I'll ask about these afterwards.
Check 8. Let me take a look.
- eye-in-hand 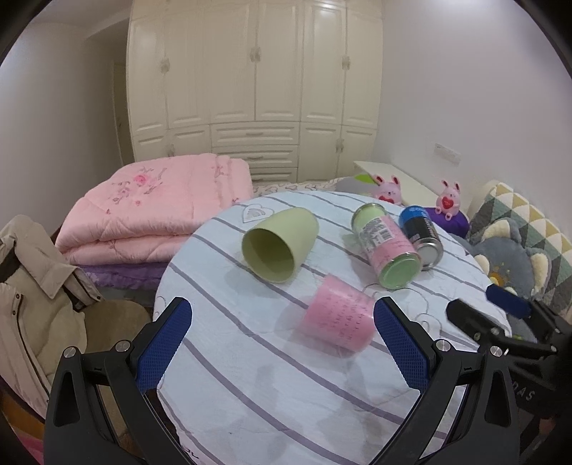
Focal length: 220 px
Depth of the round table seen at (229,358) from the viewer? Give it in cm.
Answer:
Approx. 18.8cm.
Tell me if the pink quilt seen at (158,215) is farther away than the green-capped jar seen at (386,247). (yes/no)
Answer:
Yes.
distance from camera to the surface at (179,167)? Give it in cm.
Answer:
Approx. 116.1cm.
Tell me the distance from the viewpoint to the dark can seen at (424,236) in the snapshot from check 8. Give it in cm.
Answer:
Approx. 27.6cm.
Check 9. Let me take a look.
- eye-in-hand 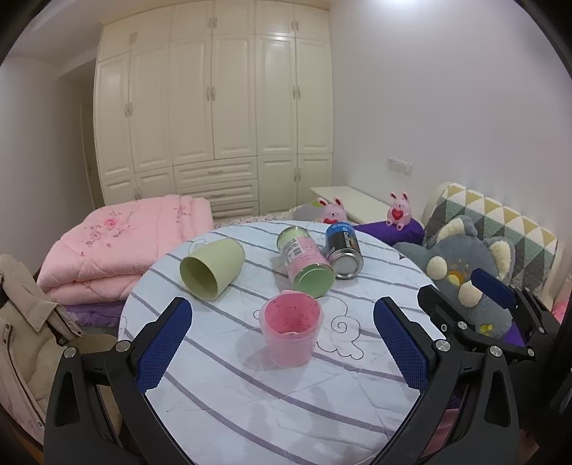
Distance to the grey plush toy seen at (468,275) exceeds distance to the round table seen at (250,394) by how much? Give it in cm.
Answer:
Approx. 36.1cm.
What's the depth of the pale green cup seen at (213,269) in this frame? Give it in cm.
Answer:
Approx. 30.0cm.
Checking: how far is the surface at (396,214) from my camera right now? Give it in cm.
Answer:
Approx. 87.4cm.
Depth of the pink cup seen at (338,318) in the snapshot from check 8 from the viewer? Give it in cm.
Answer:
Approx. 18.2cm.
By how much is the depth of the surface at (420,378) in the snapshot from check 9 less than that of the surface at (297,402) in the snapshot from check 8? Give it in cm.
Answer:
9.7cm.
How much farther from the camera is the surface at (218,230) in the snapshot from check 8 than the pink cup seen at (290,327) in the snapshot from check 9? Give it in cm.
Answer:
11.0cm.
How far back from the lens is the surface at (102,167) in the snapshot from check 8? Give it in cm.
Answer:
Approx. 214.1cm.
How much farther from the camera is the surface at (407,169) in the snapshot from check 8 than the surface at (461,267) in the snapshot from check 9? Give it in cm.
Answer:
93.5cm.
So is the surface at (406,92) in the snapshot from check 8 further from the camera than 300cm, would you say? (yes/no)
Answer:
No.
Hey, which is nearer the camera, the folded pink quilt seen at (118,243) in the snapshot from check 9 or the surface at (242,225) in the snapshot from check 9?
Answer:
The surface at (242,225) in the snapshot from check 9.
